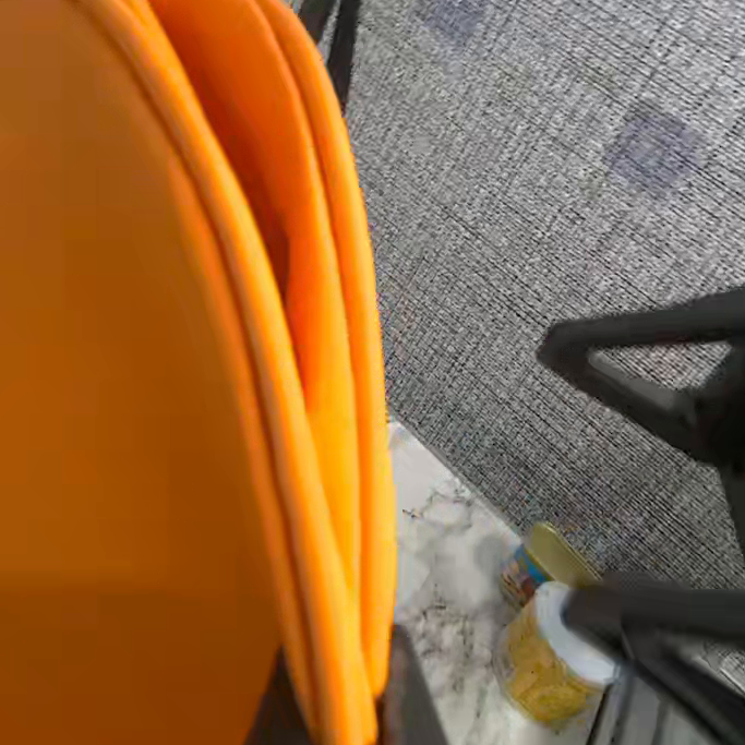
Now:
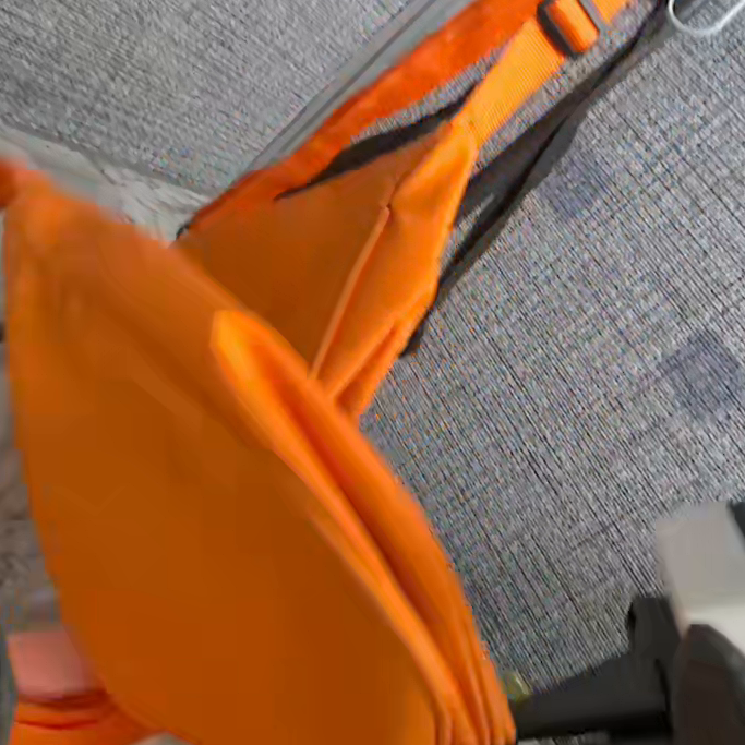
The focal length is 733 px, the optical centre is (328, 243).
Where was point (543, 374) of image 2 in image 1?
[493, 213]
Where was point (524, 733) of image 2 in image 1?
moved
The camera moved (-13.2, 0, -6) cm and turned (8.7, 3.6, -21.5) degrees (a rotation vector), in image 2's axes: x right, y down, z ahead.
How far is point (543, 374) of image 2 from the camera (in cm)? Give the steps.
In image 1: (493, 213)
Lens distortion: small, but non-square pixels can throw off triangulation
Depth ≈ 78.3 cm
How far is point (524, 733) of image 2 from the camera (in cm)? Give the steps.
In image 1: it moved, so can't triangulate
Depth ≈ 22.3 cm
